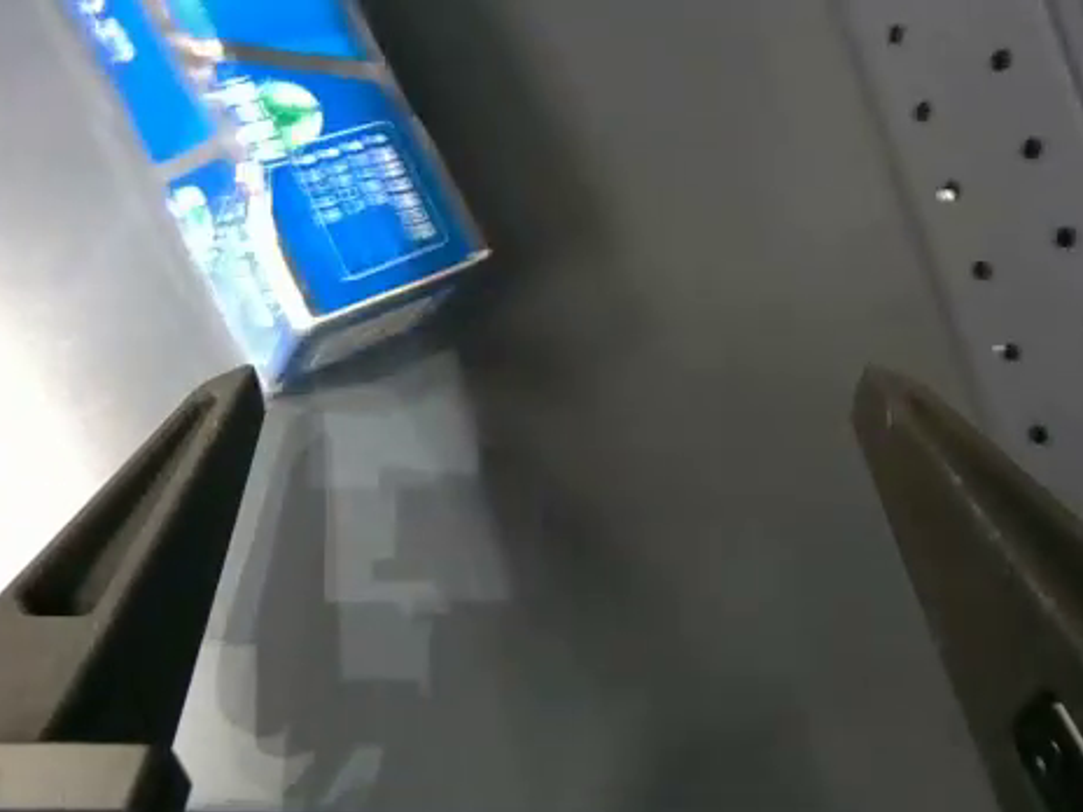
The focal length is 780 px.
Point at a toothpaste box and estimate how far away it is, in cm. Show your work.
Position in the image: (313, 199)
Opposite edges: (166, 202), (392, 81)
Span in the image = sqrt((392 - 166)^2 + (202 - 81)^2) = 256 px
True span: about 5.0 cm
Depth = focal length * true span / span in the image = 780 * 5.0 / 256 = 15.2 cm
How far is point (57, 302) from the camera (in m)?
0.16
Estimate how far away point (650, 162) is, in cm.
22.3
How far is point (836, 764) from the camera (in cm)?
20.5
